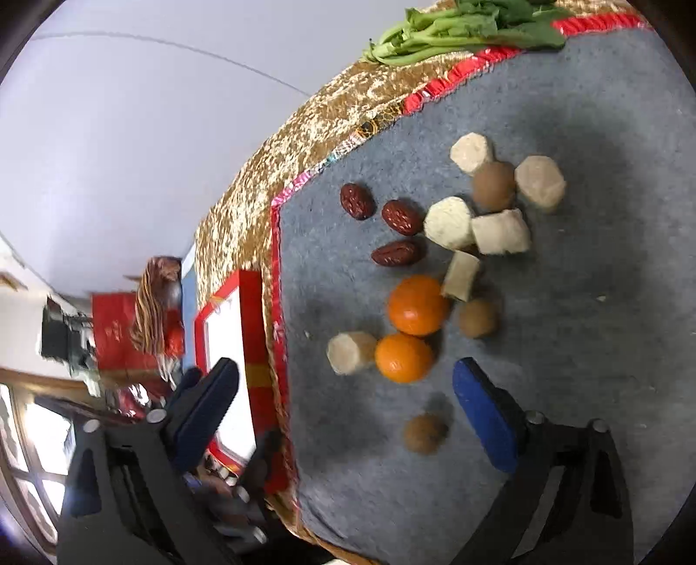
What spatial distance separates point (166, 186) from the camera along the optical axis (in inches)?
15.18

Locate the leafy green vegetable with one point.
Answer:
(460, 31)

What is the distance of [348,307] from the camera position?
0.636 ft

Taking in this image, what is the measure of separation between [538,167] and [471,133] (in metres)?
0.042

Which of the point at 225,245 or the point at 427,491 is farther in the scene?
the point at 225,245

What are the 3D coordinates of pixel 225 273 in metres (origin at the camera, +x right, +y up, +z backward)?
(-0.188, 0.023, -0.394)

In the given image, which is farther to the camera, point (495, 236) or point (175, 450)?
point (495, 236)

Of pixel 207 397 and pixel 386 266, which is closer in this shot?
pixel 207 397

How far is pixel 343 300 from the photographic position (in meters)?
0.197

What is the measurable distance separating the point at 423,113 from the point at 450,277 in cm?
11.3

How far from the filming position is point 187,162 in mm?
343

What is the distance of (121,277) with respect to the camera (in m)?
0.788

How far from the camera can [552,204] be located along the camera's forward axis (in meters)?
0.096

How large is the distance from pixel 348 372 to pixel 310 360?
0.060 meters

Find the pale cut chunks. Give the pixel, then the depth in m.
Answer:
(451, 223), 0.130 m

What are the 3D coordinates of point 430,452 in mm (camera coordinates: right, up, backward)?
(46, -89, -120)

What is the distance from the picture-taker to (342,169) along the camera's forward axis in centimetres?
20.1

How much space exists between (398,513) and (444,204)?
20.4 cm

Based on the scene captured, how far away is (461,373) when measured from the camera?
3.98 inches
